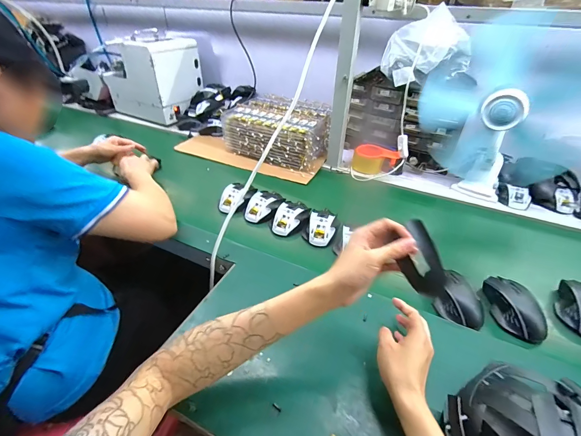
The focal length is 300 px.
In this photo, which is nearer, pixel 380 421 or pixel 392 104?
pixel 380 421

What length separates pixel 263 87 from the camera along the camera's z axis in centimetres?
117.1

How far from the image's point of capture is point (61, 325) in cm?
54.7

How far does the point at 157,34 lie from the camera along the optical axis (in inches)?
44.44

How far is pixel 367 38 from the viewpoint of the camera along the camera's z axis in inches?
35.92

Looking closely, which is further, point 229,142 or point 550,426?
point 229,142

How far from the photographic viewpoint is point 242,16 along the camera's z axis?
1039 mm

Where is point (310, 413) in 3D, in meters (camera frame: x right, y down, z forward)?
(0.026, 0.250, 0.384)

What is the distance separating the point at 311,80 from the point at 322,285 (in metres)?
0.83

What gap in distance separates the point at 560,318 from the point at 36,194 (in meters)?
0.88

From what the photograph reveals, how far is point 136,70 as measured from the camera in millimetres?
1065

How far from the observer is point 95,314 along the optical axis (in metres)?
0.61

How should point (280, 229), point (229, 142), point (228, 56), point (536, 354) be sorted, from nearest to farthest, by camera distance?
1. point (536, 354)
2. point (280, 229)
3. point (229, 142)
4. point (228, 56)

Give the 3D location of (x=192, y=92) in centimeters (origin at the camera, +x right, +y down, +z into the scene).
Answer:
(-38.2, -48.9, 117.3)

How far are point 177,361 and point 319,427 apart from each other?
193 mm

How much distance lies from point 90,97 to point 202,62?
520 mm

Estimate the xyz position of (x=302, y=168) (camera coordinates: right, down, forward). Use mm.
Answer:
(35, -144, 871)

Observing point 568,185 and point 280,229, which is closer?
point 280,229

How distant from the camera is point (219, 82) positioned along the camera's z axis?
1.21 metres

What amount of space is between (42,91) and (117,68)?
2.254 feet

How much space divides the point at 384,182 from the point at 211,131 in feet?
2.10

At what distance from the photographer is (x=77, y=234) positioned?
1.604 ft

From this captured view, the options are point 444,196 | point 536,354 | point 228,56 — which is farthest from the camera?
point 228,56
